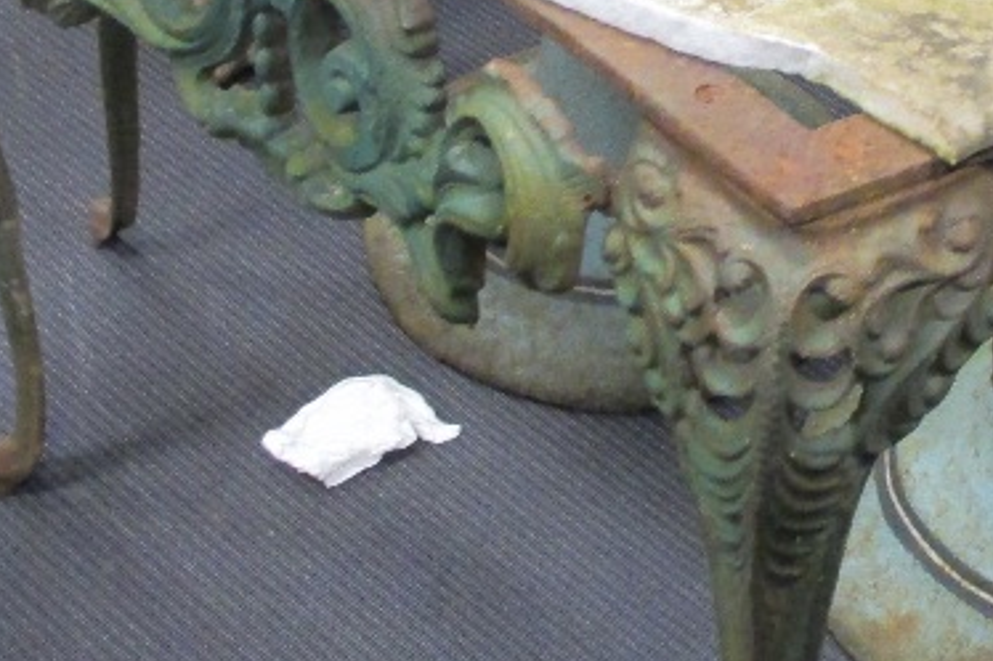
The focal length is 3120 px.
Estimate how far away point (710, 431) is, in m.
1.400
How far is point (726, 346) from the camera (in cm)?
137.6
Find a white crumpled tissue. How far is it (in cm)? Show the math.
Pixel: (354, 428)
Edges: (264, 449), (436, 412)
Size in pixels = √((436 − 264)² + (449 − 412)²) = 176 px
Real size ≈ 12.7 cm
Distance = focal length × real size / size in pixels = 3120 × 12.7 / 176 = 225.1 cm
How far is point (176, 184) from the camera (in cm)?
248.1
